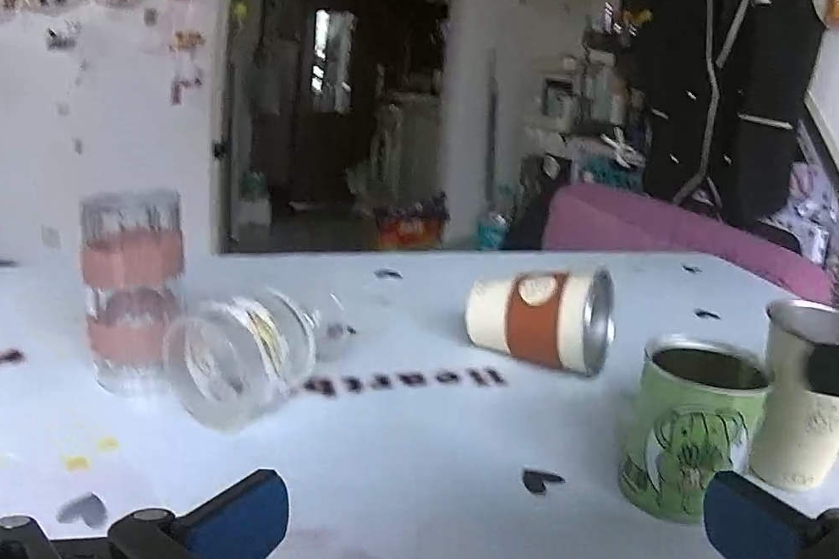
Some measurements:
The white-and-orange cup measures 7.4 cm across.
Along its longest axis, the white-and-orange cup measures 11.8 cm.
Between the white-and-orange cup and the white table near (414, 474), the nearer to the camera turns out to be the white table.
